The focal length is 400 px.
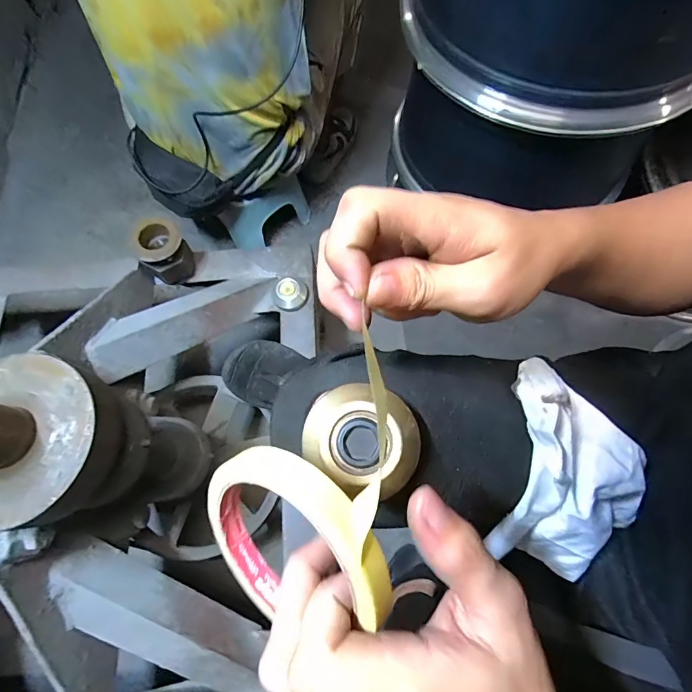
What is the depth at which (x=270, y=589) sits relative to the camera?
20.3 centimetres

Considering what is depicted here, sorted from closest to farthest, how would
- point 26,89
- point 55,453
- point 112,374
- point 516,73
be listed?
point 55,453 < point 516,73 < point 112,374 < point 26,89

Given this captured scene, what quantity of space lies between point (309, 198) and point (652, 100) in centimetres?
73.0

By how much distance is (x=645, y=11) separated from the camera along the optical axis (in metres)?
0.417

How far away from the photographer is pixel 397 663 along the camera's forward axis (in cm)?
13.9

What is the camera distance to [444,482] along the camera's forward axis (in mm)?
246

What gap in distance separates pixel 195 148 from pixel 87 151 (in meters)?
0.713

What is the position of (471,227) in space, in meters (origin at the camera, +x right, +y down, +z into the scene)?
(0.056, -0.053, 0.179)

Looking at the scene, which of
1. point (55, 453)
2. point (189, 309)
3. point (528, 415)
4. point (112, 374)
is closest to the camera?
point (528, 415)

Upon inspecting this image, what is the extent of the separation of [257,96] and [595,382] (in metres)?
0.628

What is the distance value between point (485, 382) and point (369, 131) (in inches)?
41.43

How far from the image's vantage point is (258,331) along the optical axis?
3.300 ft

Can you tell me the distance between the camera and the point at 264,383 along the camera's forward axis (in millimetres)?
614

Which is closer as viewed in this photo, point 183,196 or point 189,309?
point 189,309

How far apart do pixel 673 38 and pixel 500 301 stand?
51.6 centimetres

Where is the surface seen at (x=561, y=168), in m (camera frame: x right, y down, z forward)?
(0.376, -0.310, 0.701)

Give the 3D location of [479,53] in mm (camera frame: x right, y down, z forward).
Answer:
(172, -375, 516)

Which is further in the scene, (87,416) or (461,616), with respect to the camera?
(87,416)

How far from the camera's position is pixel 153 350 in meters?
0.603

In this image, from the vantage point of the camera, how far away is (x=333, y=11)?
0.782 m

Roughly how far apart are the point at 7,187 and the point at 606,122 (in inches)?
54.15

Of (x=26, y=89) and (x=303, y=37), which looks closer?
(x=303, y=37)

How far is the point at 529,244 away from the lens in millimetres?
190
